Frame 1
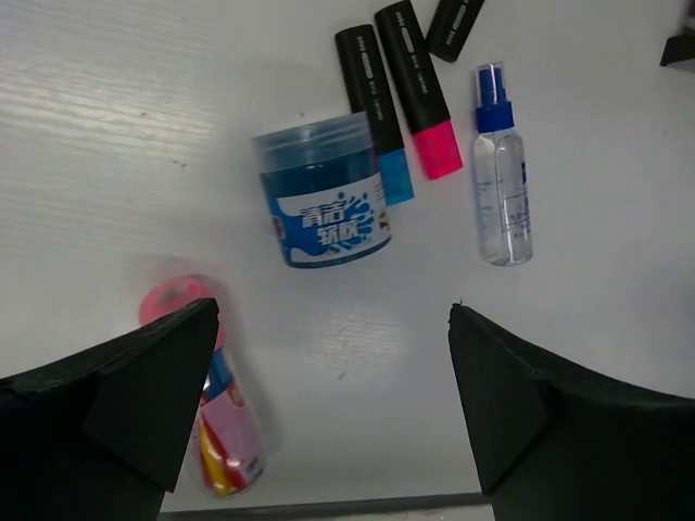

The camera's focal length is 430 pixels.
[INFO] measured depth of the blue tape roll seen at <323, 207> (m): 0.208
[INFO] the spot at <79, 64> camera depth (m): 0.217
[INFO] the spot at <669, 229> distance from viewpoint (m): 0.355
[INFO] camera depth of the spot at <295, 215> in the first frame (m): 0.213
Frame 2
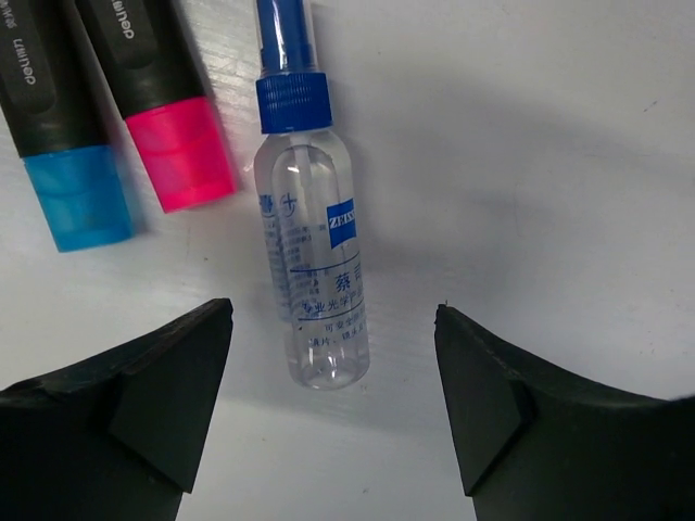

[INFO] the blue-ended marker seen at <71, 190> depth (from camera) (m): 0.136
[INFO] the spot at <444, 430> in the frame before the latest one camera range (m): 0.342
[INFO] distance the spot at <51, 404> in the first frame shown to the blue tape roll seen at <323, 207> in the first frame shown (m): 0.153
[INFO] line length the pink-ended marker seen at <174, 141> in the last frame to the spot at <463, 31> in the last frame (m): 0.104
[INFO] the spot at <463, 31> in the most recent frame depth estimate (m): 0.146
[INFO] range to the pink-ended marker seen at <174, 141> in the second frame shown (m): 0.134
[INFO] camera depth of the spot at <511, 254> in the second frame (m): 0.176
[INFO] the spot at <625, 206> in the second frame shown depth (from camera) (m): 0.174
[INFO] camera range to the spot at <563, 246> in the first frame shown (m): 0.329
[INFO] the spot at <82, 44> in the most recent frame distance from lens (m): 0.134
